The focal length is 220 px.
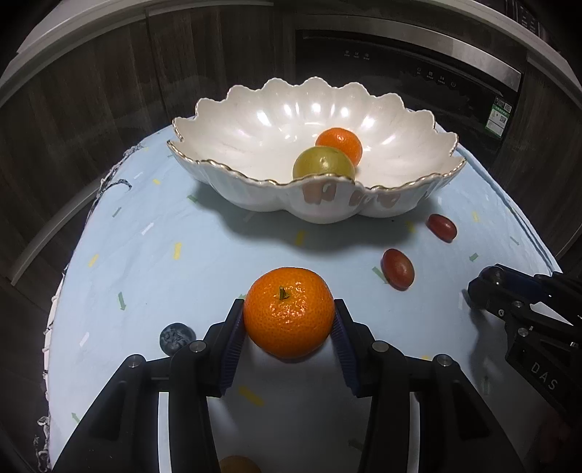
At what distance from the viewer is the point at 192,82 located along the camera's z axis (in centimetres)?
38.4

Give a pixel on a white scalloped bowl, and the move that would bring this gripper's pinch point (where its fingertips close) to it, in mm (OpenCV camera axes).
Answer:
[255,189], offset (-17, -67, -12)

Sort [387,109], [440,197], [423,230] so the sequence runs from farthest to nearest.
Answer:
1. [387,109]
2. [440,197]
3. [423,230]

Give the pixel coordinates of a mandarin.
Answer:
[287, 316]

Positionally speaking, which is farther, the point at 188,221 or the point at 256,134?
the point at 256,134

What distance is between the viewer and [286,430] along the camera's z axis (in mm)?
88

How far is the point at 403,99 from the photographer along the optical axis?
1.295 feet

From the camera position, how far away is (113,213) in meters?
0.190

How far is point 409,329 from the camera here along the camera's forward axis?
0.393ft

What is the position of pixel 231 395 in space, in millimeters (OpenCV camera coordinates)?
(-31, 81, 100)

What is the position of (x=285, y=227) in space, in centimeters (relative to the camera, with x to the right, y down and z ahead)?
(-0.2, -1.5, 17.4)

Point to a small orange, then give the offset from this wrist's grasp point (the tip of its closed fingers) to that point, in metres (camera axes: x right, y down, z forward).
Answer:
(340, 142), offset (0.048, -0.128, 0.049)

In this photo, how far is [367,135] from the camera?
25.6 centimetres

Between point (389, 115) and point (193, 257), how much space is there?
0.944ft

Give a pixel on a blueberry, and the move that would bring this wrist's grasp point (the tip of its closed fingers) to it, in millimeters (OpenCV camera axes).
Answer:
[176,337], offset (-64, 17, -20)

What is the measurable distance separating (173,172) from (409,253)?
259 mm

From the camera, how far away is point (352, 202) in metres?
0.117

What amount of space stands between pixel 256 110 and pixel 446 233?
10.66 inches

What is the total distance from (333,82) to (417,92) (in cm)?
23.7

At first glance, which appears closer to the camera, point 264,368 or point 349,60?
point 264,368

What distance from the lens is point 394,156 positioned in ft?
0.736

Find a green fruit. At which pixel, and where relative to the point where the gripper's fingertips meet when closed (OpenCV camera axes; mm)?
(323, 163), offset (26, -94, 16)
